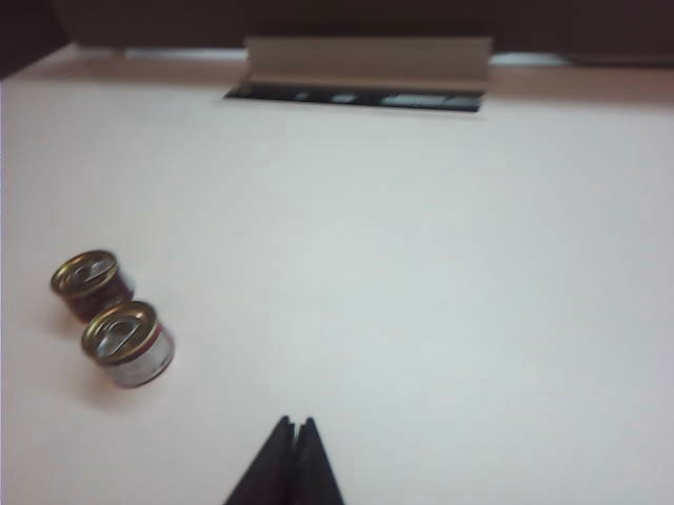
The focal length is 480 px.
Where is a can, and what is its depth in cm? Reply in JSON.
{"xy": [124, 339], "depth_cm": 34.2}
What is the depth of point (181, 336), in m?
0.386
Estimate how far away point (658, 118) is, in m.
0.529
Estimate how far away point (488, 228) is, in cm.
43.3
